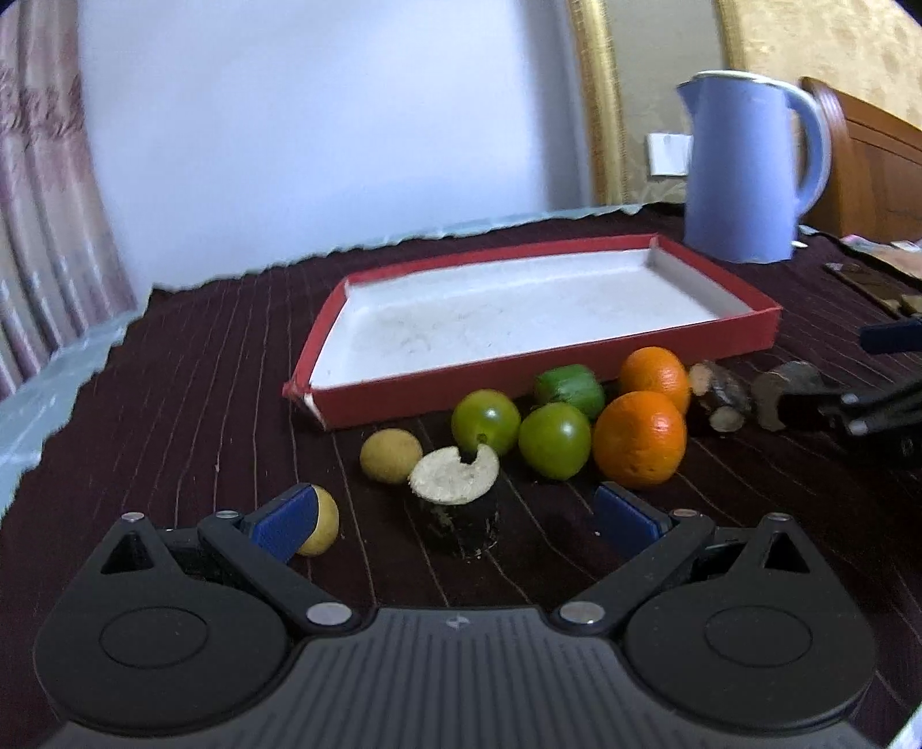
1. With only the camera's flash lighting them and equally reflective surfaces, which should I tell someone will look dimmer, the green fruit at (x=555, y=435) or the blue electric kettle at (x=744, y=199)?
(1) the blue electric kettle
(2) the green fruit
(1)
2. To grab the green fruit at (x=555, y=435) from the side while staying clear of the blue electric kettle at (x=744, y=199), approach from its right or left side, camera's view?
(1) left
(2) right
(1)
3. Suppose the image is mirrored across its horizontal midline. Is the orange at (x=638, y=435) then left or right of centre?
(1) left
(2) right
(2)
